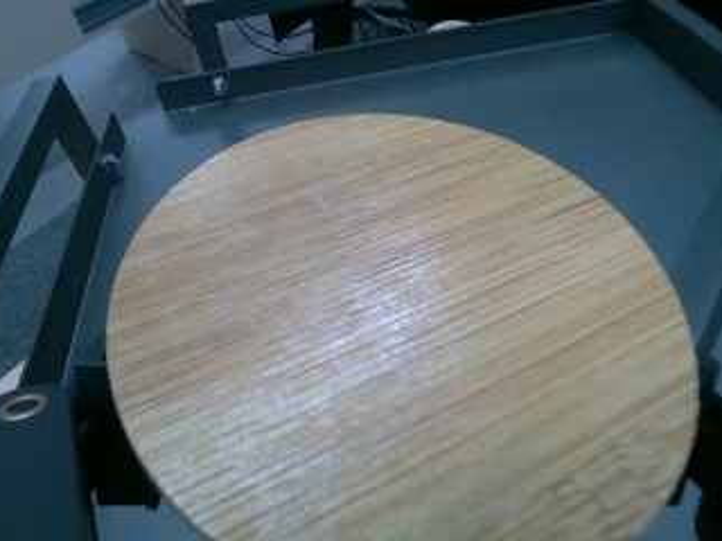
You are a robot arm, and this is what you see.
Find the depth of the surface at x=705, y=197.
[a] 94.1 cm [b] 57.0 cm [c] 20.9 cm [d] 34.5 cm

c

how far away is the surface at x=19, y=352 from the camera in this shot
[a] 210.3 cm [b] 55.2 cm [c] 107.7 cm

c

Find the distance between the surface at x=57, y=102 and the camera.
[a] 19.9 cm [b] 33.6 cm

a

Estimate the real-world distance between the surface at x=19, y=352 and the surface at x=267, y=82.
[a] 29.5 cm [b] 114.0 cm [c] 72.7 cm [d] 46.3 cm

b

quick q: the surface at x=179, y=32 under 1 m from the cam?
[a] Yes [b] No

b

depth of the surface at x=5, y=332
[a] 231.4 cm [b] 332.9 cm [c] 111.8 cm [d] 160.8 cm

c

